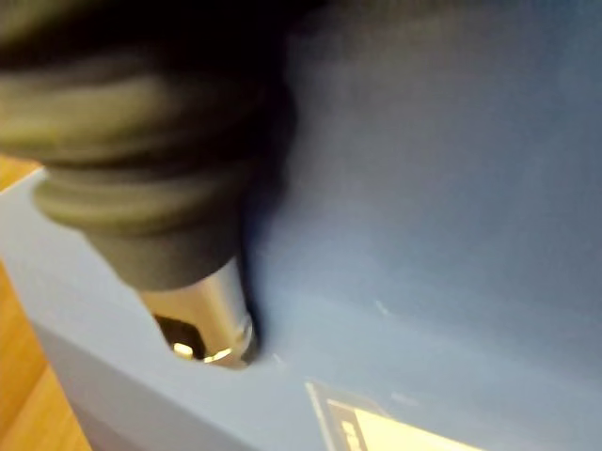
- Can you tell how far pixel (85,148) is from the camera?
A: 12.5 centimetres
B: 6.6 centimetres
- B
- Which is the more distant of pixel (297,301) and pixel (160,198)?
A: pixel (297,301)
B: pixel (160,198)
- A
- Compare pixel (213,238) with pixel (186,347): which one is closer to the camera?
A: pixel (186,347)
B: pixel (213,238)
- B
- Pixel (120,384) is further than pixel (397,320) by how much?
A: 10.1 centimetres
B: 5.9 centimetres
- B
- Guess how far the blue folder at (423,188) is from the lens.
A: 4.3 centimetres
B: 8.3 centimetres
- B
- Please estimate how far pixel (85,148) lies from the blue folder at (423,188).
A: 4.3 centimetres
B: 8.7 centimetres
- B
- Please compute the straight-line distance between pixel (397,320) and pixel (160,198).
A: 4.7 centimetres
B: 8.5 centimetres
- B
